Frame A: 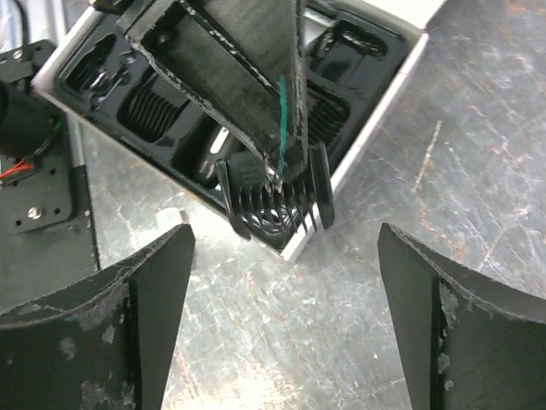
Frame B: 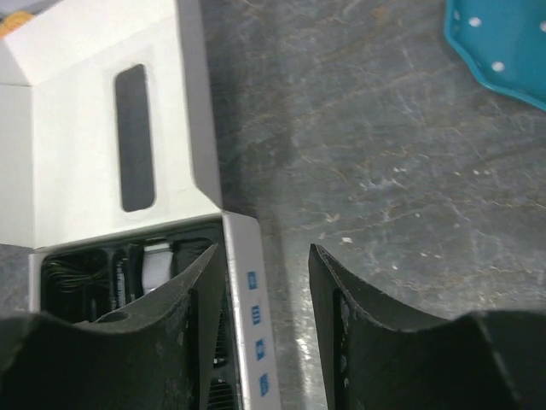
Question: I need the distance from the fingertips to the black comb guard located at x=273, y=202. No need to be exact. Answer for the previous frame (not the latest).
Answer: 1 in

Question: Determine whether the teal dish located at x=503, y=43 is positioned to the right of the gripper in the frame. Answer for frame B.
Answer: Yes

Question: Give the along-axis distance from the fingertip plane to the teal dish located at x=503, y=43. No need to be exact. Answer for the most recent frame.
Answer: 7 in

